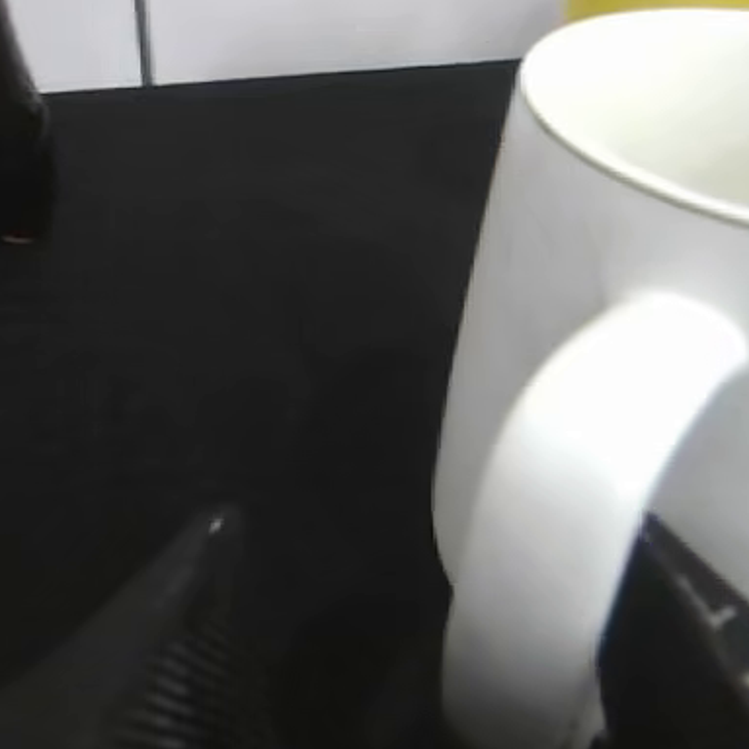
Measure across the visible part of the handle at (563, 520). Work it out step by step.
Physical size ~ 1.6 cm
Edges: (481, 486), (630, 548)
Size in pixels = sqrt((630 - 481)**2 + (548 - 486)**2) = 161 px
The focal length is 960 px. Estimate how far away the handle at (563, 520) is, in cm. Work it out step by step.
Depth = focal length * physical size / size in pixels = 960 * 1.6 / 161 = 9.5 cm
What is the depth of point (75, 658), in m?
0.083
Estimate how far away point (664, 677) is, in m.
0.093
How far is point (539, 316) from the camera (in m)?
0.126
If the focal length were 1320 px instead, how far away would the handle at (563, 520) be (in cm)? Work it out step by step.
Depth = focal length * physical size / size in pixels = 1320 * 1.6 / 161 = 13.1 cm
